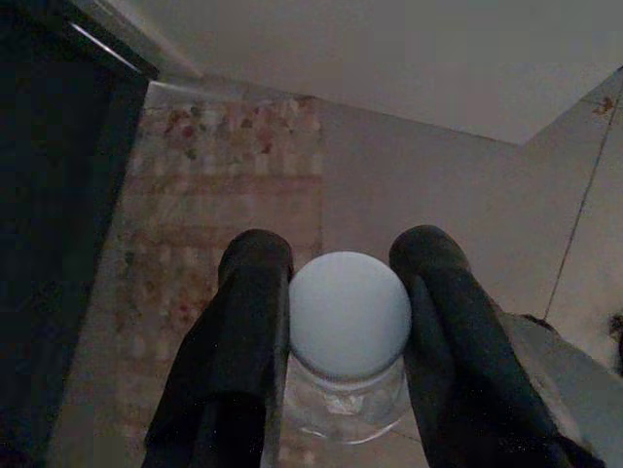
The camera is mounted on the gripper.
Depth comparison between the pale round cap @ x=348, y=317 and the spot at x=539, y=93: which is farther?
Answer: The spot at x=539, y=93 is more distant.
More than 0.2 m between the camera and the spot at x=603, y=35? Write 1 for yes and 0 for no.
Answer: 1
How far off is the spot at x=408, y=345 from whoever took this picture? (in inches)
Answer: Estimated at 3.1 in.
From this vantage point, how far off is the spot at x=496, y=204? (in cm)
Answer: Approximately 60.7 cm.
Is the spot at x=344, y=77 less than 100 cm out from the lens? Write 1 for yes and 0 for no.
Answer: 1
